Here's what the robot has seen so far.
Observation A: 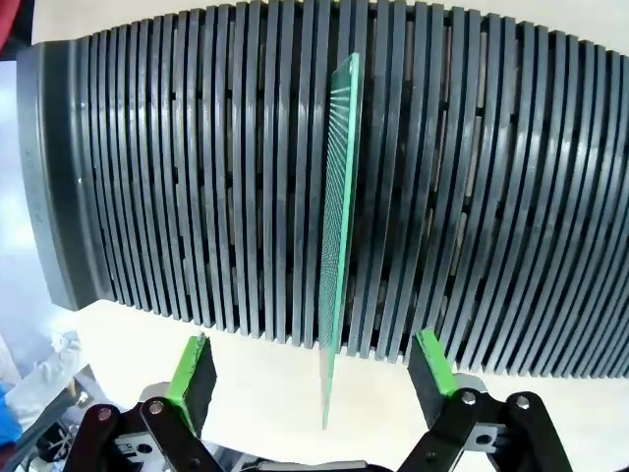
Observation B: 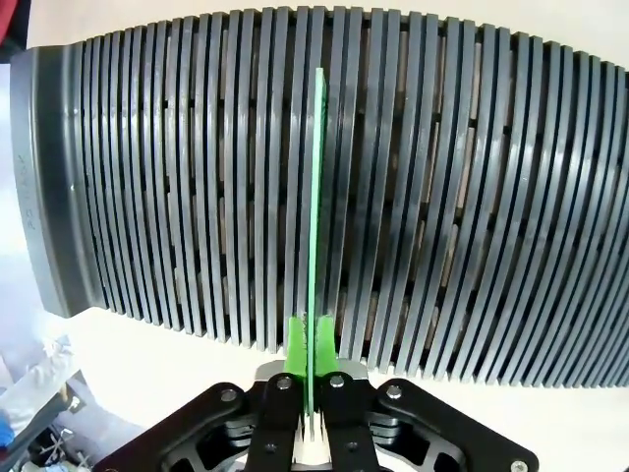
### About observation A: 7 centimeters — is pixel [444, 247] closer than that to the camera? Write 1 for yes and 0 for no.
0

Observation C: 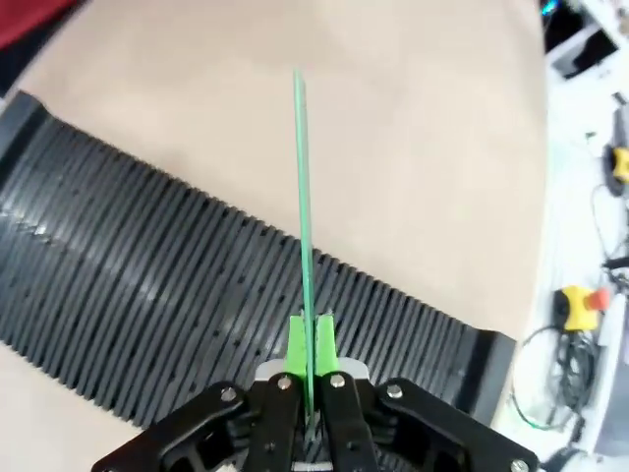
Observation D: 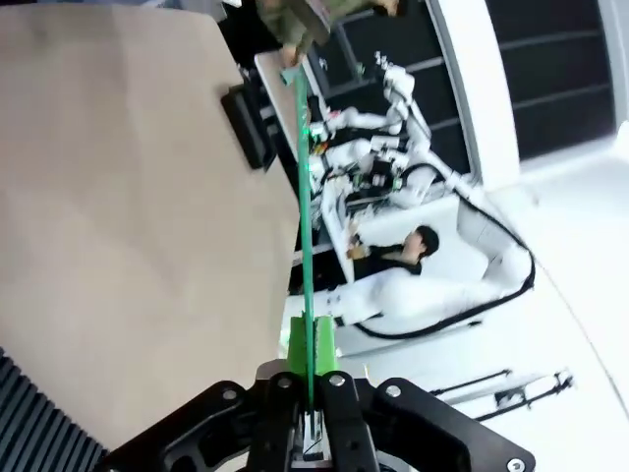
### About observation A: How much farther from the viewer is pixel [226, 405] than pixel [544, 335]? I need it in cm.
Roughly 10.2 centimeters.

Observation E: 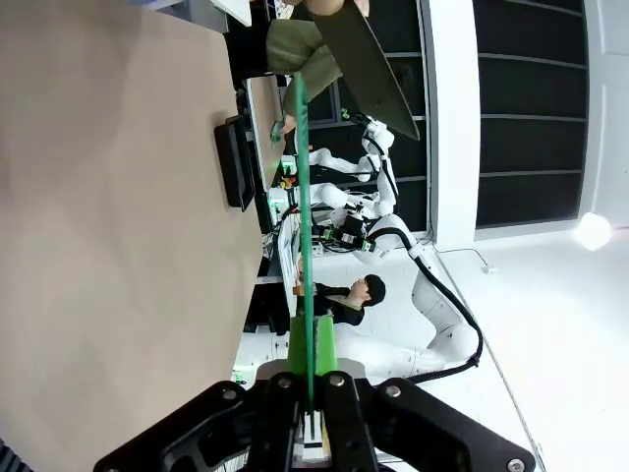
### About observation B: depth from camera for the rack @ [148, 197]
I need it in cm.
Roughly 17.6 centimeters.

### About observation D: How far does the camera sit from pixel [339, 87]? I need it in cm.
Roughly 436.0 centimeters.

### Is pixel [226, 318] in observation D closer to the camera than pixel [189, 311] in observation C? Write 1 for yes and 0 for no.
0

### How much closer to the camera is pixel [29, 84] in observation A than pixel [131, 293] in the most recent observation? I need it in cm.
17.0 centimeters.

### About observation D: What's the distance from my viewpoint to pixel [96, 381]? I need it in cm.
Roughly 22.5 centimeters.

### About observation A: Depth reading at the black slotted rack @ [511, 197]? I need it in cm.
Roughly 14.0 centimeters.

